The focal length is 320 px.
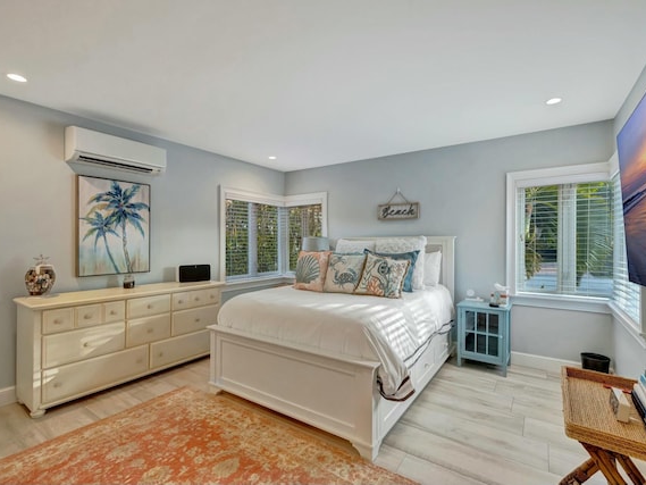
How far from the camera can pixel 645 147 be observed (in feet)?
4.49

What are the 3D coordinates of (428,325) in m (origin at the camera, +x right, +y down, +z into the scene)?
(0.91, 0.71, 2.70)

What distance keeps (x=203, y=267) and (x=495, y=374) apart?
3.35 m

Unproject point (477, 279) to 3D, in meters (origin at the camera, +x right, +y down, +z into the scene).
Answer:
(1.76, 0.43, 3.57)

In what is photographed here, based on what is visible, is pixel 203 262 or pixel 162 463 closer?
pixel 162 463

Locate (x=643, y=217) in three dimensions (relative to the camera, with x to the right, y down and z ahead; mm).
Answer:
(1454, -113, 1403)

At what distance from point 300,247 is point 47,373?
10.9 feet

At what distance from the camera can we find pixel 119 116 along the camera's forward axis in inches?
118

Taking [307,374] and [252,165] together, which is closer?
[307,374]

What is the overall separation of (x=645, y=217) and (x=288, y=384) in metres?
2.24

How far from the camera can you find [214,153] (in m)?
4.17

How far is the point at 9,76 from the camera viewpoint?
2309 mm

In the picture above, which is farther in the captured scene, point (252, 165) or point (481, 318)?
point (252, 165)

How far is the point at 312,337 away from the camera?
2.21m

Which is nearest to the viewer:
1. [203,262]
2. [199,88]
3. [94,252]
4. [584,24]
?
[584,24]

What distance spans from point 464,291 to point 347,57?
111 inches

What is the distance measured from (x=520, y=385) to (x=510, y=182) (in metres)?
2.03

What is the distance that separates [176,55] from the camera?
79.4 inches

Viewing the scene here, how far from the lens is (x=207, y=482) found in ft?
5.78

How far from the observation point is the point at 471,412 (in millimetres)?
2414

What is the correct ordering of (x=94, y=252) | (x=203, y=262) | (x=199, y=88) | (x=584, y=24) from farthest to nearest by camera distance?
(x=203, y=262)
(x=94, y=252)
(x=199, y=88)
(x=584, y=24)

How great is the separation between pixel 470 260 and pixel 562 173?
4.08ft

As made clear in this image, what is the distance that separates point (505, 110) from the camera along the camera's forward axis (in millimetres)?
2745
